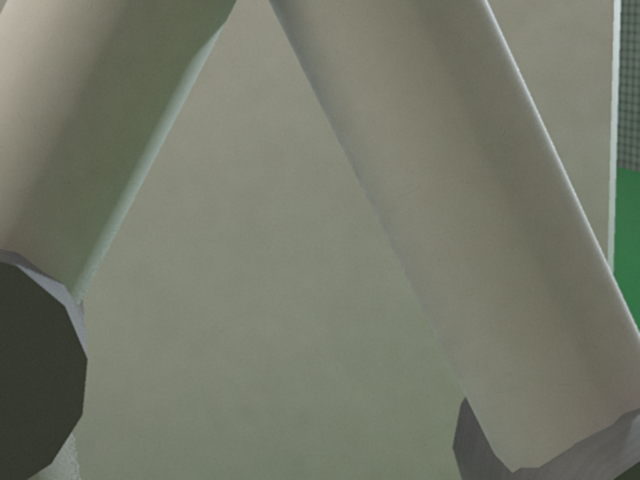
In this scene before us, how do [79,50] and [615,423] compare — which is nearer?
[79,50]

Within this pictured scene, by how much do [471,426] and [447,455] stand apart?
339 mm

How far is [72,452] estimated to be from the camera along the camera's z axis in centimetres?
31.0

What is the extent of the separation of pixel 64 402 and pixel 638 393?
167 millimetres

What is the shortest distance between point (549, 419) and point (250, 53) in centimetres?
41.1

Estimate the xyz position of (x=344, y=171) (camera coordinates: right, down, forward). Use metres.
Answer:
(0.016, -0.045, 0.628)

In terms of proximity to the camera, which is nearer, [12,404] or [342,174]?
[12,404]

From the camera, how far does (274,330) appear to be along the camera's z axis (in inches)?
27.17

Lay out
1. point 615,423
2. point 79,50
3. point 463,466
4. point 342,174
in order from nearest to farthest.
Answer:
point 79,50, point 615,423, point 463,466, point 342,174

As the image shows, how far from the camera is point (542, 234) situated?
0.27 meters

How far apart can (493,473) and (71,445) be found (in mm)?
138

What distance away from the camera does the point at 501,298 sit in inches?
10.73

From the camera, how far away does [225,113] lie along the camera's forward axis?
0.66 meters

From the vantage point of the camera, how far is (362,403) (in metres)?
0.67

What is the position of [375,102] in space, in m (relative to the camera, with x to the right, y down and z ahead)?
(0.016, -0.038, 0.266)

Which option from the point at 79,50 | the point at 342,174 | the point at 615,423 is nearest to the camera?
the point at 79,50

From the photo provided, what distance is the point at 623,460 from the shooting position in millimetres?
265

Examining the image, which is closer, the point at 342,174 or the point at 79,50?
the point at 79,50

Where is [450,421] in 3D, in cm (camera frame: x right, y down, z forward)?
(8.9, 12.3, 64.6)

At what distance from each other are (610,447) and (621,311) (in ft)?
0.14

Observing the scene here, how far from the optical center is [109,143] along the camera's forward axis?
265mm

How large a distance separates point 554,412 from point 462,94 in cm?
9.7

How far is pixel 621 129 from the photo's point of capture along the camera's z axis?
3.69 metres
